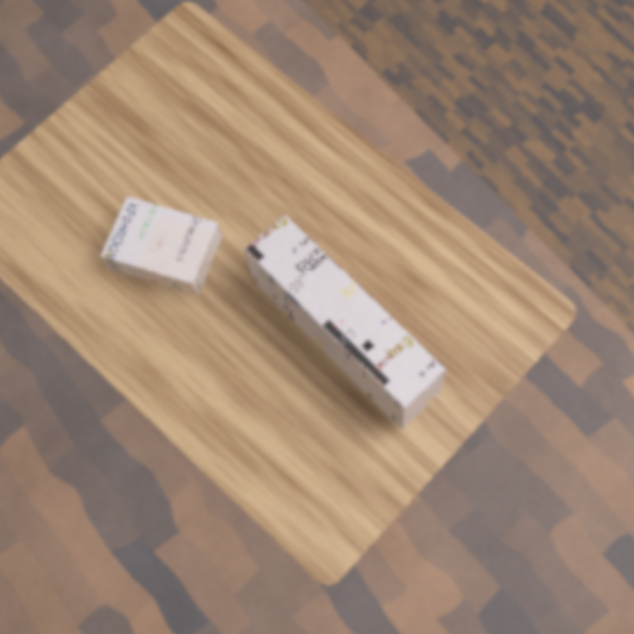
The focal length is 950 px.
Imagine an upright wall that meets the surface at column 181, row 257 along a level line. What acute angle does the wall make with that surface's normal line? ~0°
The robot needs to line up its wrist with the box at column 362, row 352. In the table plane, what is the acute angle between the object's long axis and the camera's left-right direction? ~47°
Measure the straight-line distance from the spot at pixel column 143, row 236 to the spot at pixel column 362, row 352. ~178 millimetres
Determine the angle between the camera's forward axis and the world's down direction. ~21°
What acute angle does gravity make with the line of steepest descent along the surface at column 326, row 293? ~90°
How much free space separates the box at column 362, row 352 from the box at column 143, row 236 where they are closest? ~33 millimetres
